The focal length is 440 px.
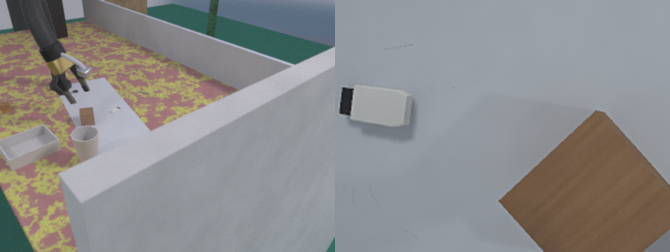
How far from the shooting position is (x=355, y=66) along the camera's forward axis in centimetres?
22.7

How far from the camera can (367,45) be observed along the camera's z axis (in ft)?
0.736

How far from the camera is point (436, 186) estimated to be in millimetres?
214

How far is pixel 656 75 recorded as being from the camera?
0.601ft
